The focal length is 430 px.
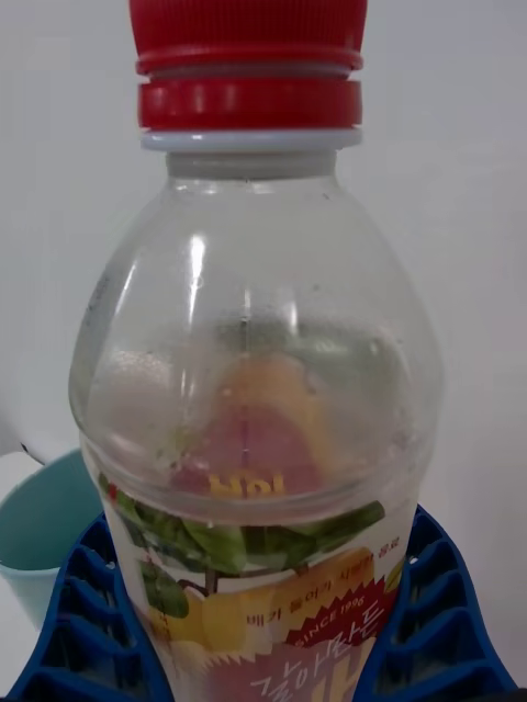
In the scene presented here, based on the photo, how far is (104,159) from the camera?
1.170ft

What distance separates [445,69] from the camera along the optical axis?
23.2 cm

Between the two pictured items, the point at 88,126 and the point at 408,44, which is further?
the point at 88,126

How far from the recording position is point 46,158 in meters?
0.394

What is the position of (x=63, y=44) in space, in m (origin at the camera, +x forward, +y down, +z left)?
(0.327, -0.238, 0.150)

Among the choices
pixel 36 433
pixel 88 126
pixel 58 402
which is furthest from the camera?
pixel 36 433

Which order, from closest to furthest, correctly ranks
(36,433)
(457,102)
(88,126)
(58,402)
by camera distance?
(457,102), (88,126), (58,402), (36,433)

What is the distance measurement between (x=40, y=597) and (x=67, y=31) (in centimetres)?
42.0

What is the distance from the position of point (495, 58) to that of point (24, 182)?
417 mm

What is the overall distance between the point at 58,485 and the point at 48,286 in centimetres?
22.5

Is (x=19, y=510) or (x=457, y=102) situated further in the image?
(x=19, y=510)

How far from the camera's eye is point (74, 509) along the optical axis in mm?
433

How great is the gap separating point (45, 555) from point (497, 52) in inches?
20.07

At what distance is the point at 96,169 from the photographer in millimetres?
367

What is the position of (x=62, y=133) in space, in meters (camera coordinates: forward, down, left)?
(0.368, -0.191, 0.170)

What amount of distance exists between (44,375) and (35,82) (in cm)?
39.5

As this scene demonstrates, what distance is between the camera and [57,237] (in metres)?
0.442

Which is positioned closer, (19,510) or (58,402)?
(19,510)

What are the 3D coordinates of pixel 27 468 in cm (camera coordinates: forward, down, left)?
(81.0, 21.7, 43.7)

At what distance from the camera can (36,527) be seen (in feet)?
1.320

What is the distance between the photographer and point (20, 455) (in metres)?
0.864

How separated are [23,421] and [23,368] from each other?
18.5cm

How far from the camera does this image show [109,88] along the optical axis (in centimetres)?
32.3
